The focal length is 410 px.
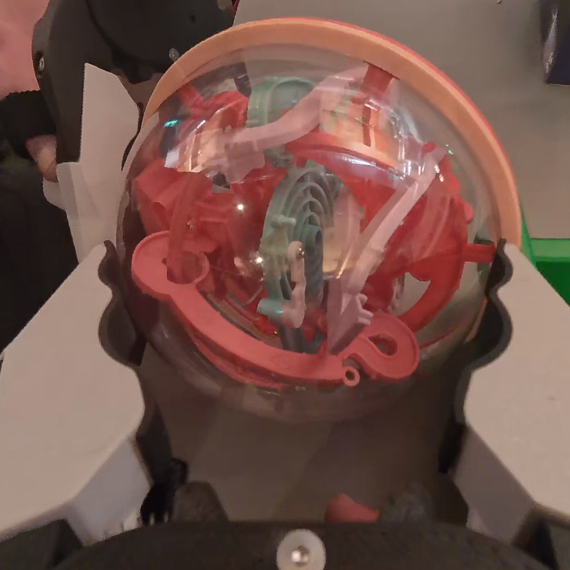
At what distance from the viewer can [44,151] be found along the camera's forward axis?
0.179 m

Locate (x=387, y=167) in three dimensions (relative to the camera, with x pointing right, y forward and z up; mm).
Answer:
(31, 119, 35)

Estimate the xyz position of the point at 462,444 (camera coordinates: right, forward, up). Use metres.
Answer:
(0.030, 0.070, -0.027)

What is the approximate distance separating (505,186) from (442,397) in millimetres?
138

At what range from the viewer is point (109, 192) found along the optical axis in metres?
0.182

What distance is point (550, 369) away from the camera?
78 mm

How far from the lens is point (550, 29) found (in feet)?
1.165

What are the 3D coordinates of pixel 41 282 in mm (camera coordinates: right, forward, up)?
(-177, 312, 2)

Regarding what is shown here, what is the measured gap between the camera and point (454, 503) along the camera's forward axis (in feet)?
0.655

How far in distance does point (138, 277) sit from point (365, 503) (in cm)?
15.8

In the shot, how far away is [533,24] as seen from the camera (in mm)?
391

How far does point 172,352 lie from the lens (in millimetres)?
145

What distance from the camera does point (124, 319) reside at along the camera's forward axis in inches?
4.05

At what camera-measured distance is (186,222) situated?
4.98 inches
